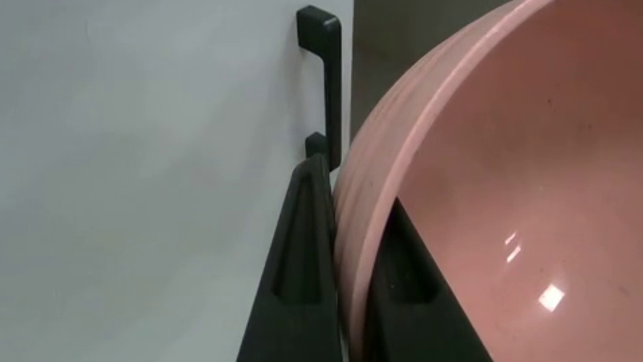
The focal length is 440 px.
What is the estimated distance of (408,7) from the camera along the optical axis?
668 millimetres

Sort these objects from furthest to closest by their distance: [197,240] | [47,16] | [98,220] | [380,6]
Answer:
1. [380,6]
2. [197,240]
3. [98,220]
4. [47,16]

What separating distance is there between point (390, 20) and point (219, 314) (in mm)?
554

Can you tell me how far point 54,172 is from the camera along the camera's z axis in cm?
17.0

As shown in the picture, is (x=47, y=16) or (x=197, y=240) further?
(x=197, y=240)

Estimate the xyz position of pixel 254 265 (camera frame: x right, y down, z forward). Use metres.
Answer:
(-0.046, 0.059, 0.303)

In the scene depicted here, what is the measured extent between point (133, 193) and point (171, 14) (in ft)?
0.27

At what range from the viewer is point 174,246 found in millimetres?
238

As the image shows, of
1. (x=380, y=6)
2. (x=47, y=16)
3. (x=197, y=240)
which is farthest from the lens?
(x=380, y=6)

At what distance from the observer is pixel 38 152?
0.16 meters

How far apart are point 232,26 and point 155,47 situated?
0.04m

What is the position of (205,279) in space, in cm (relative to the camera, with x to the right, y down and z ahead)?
(-7.2, 6.1, 27.0)

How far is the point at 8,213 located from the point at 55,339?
78mm

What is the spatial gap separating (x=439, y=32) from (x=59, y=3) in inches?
23.19

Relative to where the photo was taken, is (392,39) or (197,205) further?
(392,39)

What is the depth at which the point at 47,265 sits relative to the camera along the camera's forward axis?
18.6 centimetres

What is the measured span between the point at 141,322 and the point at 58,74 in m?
0.15

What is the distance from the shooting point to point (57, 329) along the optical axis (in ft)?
0.67

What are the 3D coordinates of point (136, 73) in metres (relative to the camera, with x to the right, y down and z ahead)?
(-0.074, -0.043, 0.176)

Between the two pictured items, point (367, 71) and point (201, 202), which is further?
point (367, 71)

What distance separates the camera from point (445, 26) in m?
0.64

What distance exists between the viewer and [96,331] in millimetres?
223

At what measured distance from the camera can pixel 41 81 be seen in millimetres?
151
